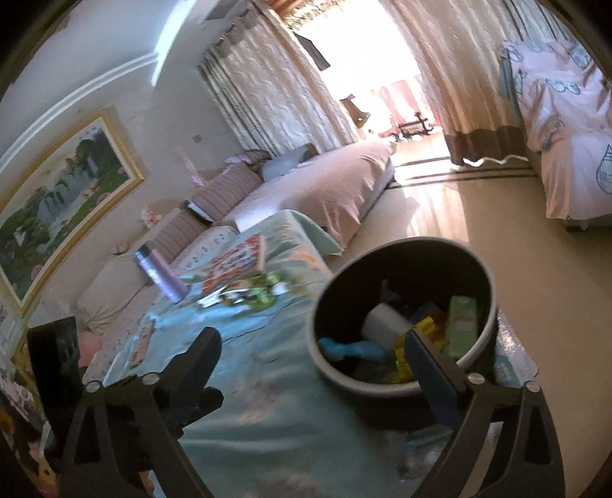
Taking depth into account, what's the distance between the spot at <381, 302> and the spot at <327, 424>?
approx. 18.5 cm
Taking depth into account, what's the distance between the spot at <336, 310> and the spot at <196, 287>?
approx. 45.4 cm
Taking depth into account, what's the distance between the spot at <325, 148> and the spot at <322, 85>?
approx. 64.5 cm
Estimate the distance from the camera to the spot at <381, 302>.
approx. 31.3 cm
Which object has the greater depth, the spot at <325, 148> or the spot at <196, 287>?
the spot at <325, 148>
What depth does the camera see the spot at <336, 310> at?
approx. 29.1 cm
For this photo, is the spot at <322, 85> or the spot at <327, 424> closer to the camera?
the spot at <327, 424>
